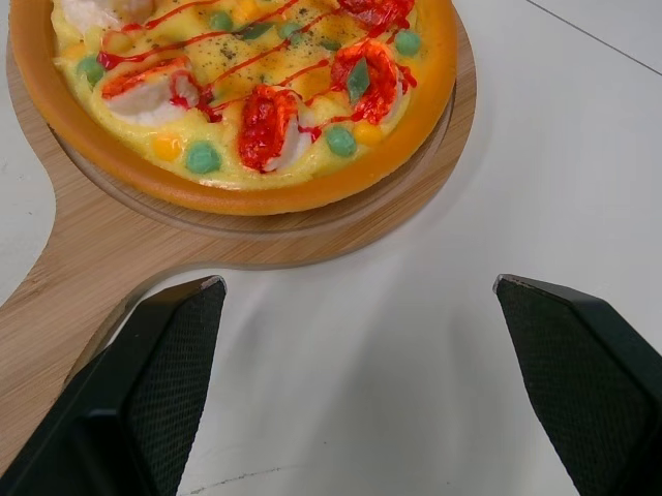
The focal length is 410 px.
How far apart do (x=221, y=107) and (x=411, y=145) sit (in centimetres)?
6.7

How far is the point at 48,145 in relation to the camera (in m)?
0.147

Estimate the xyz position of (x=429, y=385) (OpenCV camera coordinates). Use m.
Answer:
(0.035, 0.050, 0.148)

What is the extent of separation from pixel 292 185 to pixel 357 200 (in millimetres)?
30

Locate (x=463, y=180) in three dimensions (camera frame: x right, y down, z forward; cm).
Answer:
(5.8, -3.0, 17.8)

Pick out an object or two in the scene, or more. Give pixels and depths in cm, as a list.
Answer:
- round wooden peel (62, 280): 13.2 cm

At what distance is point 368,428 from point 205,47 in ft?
0.483

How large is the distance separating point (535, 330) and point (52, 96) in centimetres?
16.0

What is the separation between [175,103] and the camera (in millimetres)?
132

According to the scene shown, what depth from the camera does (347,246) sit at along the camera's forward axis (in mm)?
149

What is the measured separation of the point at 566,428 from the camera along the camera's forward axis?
2.96 inches

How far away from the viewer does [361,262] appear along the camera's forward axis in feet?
0.520

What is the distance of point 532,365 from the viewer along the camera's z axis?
0.087 metres

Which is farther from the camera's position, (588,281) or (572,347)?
(588,281)

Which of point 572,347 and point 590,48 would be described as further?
point 590,48

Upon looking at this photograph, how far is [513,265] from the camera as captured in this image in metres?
0.169

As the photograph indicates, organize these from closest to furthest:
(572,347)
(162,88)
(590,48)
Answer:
1. (572,347)
2. (162,88)
3. (590,48)

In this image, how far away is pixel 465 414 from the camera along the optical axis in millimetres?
145
